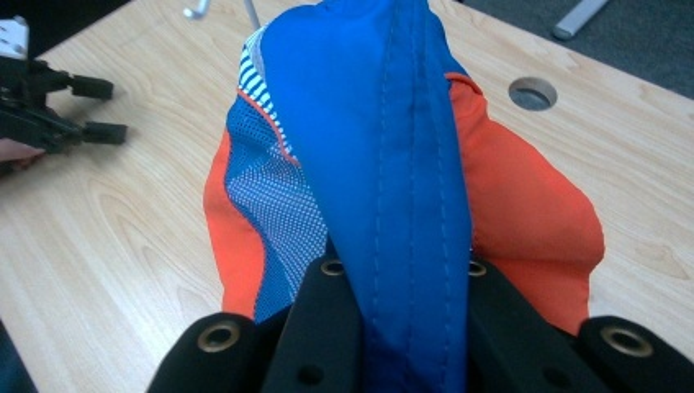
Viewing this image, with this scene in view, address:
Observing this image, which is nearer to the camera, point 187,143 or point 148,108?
point 187,143

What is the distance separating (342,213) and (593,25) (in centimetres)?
159.5

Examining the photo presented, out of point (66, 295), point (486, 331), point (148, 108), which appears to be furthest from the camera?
point (148, 108)

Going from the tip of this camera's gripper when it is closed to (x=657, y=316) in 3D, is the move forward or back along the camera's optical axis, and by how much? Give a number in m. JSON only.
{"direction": "forward", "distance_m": 0.160}

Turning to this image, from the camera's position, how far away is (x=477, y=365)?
6.3cm

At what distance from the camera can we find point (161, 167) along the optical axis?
38.5 cm

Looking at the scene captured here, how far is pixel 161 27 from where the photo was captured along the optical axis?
1.648 feet

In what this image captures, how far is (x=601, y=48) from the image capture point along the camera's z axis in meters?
1.20

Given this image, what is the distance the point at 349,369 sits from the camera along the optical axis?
5.2 centimetres

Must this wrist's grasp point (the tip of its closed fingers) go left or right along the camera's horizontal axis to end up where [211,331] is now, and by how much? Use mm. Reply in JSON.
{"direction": "left", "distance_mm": 32}

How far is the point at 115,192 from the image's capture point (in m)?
0.38

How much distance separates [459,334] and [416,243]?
0.02m

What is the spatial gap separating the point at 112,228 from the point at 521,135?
424 millimetres

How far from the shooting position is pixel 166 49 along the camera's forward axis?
479 millimetres

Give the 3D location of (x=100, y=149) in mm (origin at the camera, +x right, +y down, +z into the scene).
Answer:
(-282, -53, 405)

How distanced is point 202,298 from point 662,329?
369mm

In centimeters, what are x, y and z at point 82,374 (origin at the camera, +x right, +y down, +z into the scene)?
(-21.8, 14.7, 29.2)

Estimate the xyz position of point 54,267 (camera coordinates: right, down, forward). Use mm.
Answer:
(-280, 69, 339)

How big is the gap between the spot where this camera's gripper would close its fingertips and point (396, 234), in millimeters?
42

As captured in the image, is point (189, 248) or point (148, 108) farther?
point (148, 108)

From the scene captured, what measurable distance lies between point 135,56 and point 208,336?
53.6 centimetres

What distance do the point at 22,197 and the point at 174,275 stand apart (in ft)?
0.70

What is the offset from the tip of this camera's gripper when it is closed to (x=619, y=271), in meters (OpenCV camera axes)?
(0.216, 0.055, 0.178)

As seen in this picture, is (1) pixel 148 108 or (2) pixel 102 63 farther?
(2) pixel 102 63

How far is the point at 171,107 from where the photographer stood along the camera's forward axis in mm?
427

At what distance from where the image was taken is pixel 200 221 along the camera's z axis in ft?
1.15

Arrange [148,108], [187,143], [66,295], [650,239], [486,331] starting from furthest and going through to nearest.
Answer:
1. [148,108]
2. [187,143]
3. [66,295]
4. [650,239]
5. [486,331]
